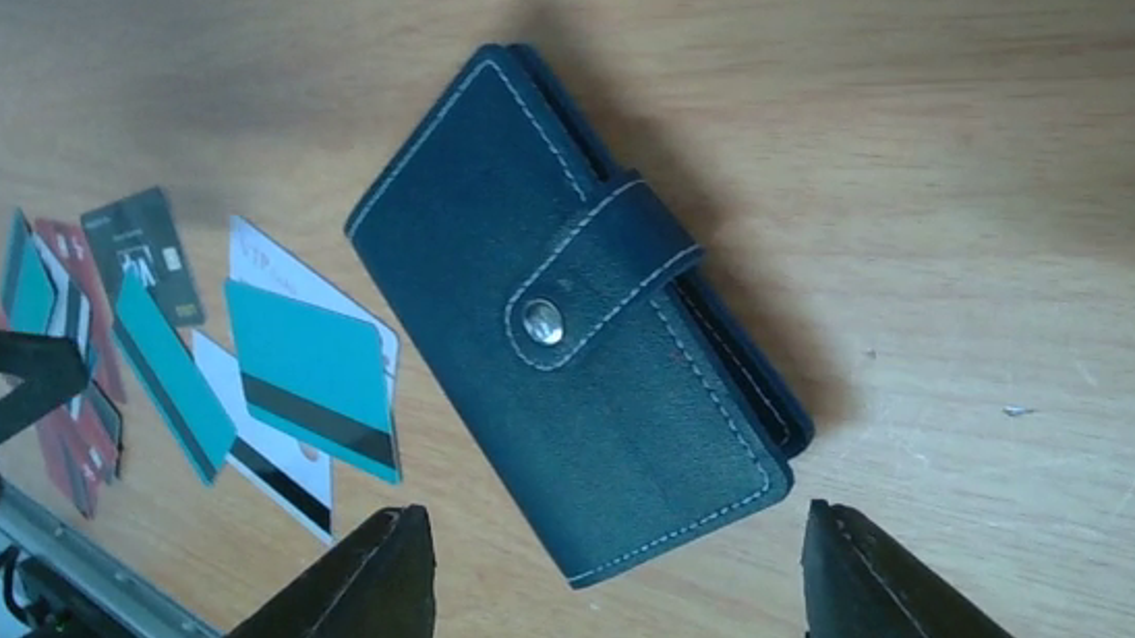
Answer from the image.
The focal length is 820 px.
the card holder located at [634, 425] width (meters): 0.102
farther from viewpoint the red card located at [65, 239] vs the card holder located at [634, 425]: red card
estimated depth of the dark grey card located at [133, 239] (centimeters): 32.0
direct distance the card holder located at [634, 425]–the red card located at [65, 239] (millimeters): 328
